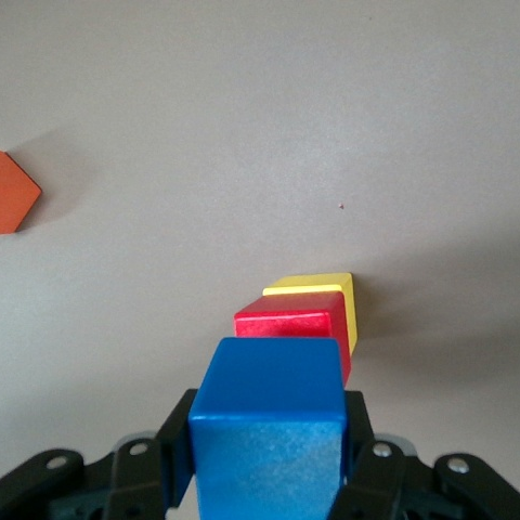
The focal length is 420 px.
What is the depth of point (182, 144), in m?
0.309
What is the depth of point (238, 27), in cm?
28.8
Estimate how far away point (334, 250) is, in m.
0.293
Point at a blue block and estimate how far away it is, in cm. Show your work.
Location: (269, 428)
Edge pixels: (190, 428), (345, 428)
Span in pixels = 345 - 190 = 155 px
Actual span ~ 4.7 cm
Depth = focal length * actual span / span in pixels = 420 * 4.7 / 155 = 12.7 cm
